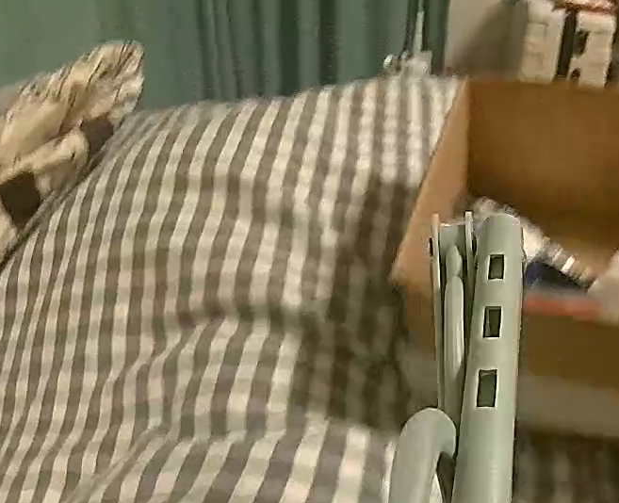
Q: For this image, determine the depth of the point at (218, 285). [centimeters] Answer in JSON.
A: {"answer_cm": 33.1}
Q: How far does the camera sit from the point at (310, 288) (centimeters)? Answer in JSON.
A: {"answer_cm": 32.4}
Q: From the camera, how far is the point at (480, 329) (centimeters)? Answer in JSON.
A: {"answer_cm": 10.1}
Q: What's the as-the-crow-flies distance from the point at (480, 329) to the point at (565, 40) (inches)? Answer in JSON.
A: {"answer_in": 68.0}
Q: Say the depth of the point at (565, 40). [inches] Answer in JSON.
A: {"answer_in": 60.6}
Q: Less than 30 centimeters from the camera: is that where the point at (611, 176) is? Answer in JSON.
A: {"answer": false}
